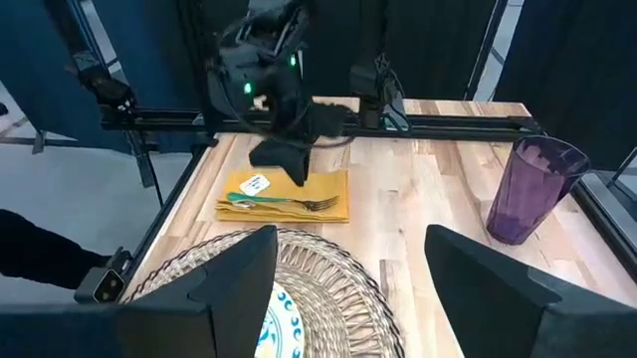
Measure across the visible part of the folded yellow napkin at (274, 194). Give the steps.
Physical size: about 22.7 cm
Edges: (221, 194), (348, 196)
Size in the image = sqrt((348 - 221)^2 + (196 - 194)^2) = 127 px
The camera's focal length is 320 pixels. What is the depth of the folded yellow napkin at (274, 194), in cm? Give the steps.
Distance from the camera = focal length * physical size / size in the image = 320 * 22.7 / 127 = 57.2 cm
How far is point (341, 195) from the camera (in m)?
0.58
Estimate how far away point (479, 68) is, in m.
1.42
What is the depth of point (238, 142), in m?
0.73
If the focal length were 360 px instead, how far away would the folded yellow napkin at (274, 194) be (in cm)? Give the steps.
Distance from the camera = focal length * physical size / size in the image = 360 * 22.7 / 127 = 64.3 cm
